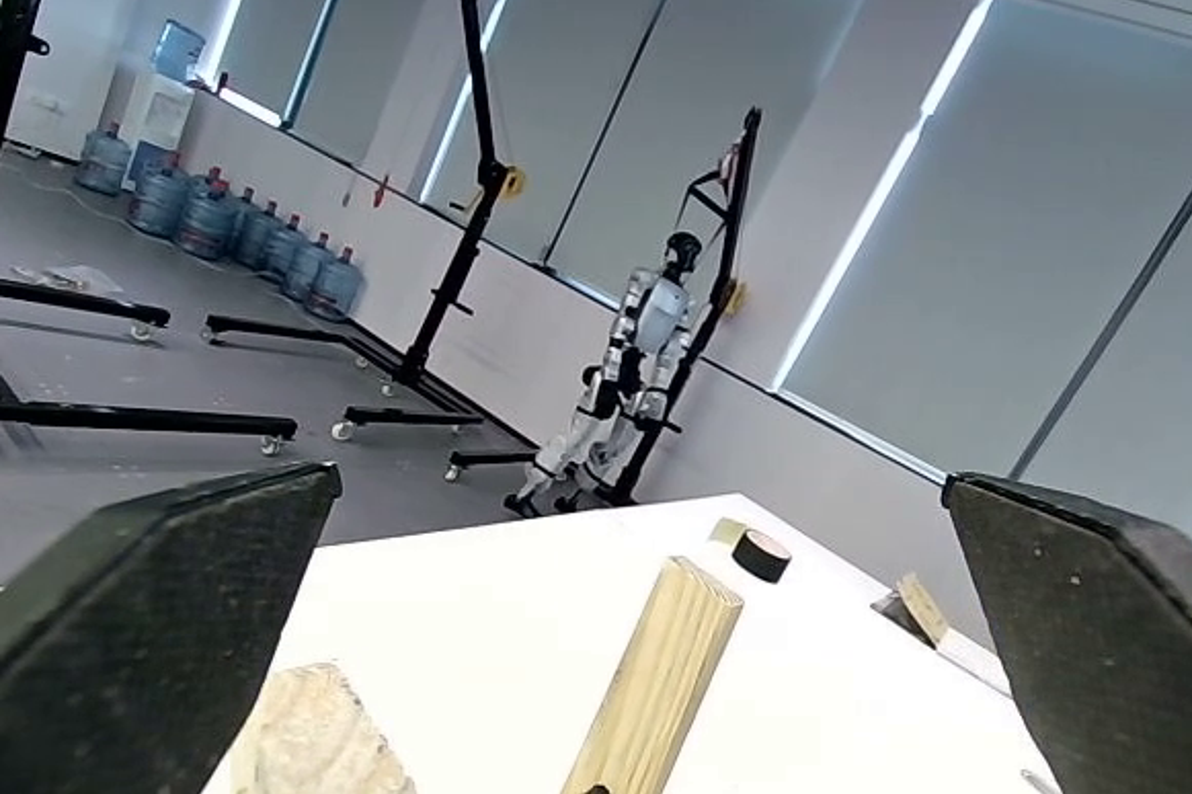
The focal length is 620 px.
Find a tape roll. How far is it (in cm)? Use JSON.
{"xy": [760, 552], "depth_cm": 101.8}
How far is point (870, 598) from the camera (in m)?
1.23
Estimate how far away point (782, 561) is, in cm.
102.5
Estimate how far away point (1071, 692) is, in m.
0.07
